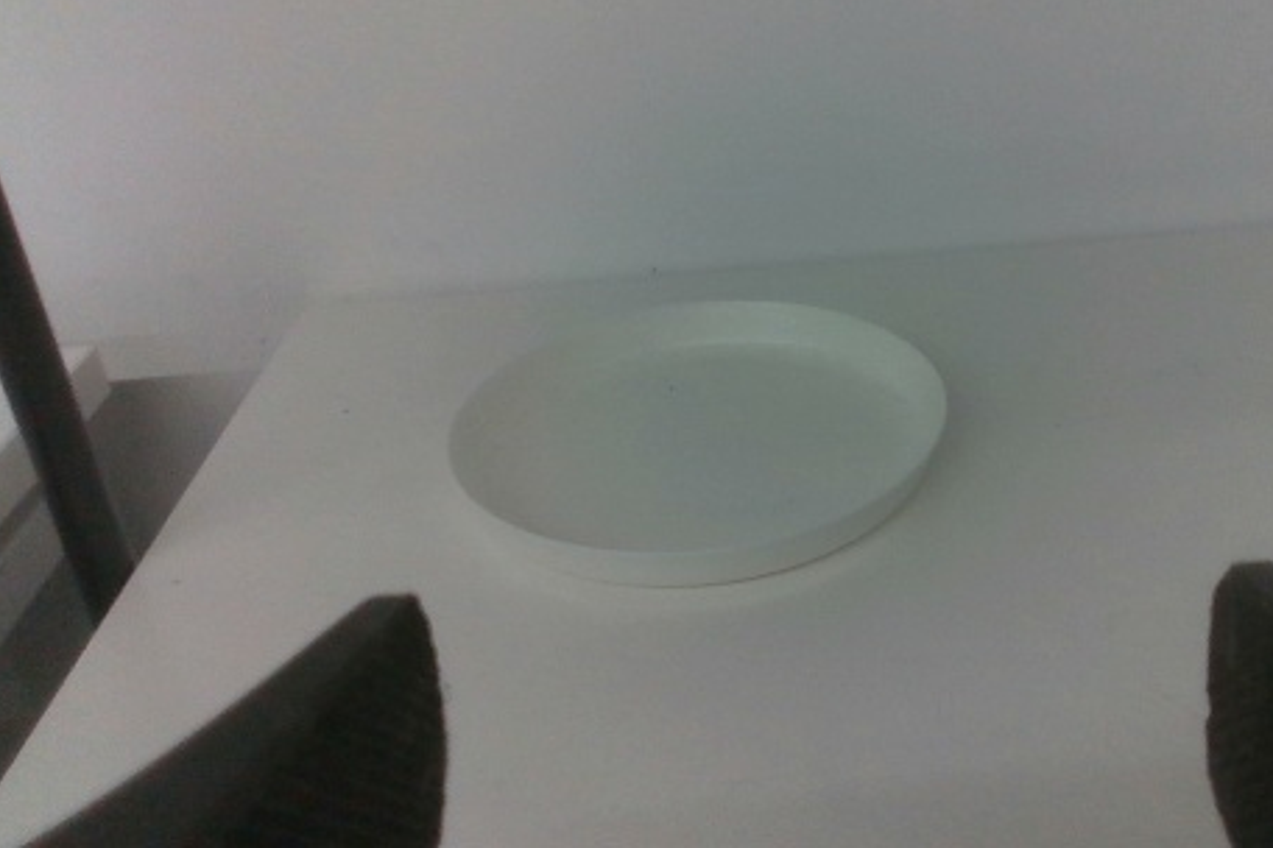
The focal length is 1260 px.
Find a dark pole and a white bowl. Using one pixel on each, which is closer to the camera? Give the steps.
Dark pole: at (15, 319), depth ≈ 38.4 cm
White bowl: at (699, 439), depth ≈ 48.7 cm
Comparison: 38.4 < 48.7
Closer to the camera: dark pole
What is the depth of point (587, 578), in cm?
41.5
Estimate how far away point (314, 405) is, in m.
0.540
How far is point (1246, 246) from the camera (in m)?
0.632
